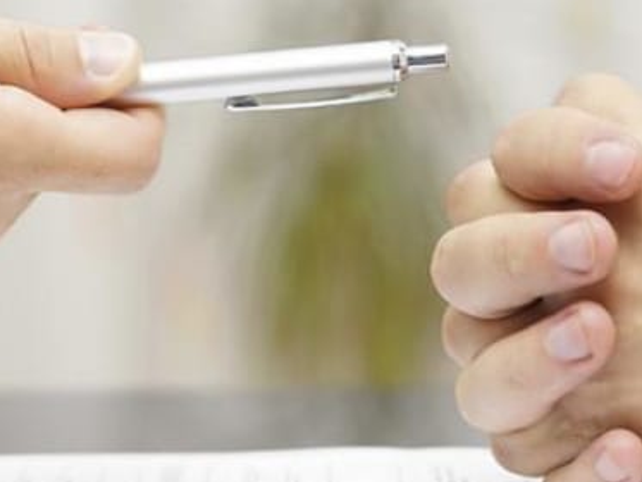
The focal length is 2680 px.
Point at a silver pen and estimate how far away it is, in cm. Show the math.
Pixel: (290, 76)
Edge pixels: (121, 97), (444, 66)
Span in pixels = √((444 - 121)² + (97 - 66)²) = 324 px
True span ≈ 8.9 cm
Depth = focal length × true span / span in pixels = 2680 × 8.9 / 324 = 73.6 cm
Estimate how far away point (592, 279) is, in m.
0.70
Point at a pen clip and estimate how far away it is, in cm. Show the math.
Pixel: (312, 100)
Edge pixels: (228, 107), (396, 93)
Span in pixels = √((396 - 228)² + (107 - 93)²) = 169 px
True span ≈ 4.8 cm
Depth = focal length × true span / span in pixels = 2680 × 4.8 / 169 = 76.1 cm
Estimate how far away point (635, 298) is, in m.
0.71
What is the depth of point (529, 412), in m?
0.71
